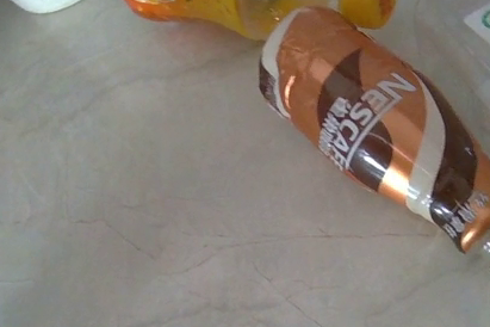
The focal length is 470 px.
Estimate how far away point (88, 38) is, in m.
0.42
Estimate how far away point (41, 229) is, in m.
0.36
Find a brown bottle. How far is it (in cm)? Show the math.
Location: (383, 149)
Edges: (379, 194), (454, 111)
Apparent size = sqrt((454 - 379)^2 + (194 - 111)^2) = 112 px
Physical size ≈ 4.5 cm
Depth = focal length * physical size / apparent size = 470 * 4.5 / 112 = 18.9 cm
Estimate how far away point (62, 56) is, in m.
0.43
